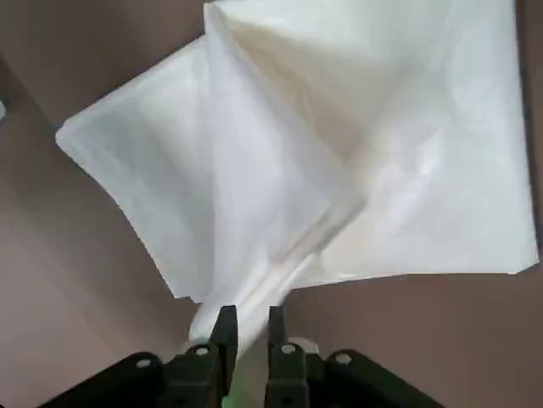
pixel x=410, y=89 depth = 22.1 centimetres.
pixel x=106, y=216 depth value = 38.5 centimetres.
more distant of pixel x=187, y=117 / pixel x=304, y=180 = Pixel x=187, y=117.
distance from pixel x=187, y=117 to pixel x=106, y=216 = 18.2 centimetres.
